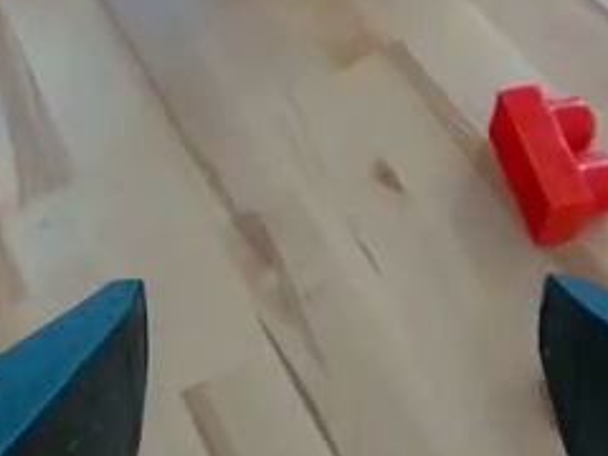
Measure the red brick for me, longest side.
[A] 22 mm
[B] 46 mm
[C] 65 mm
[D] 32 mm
C
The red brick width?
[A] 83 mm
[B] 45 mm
B
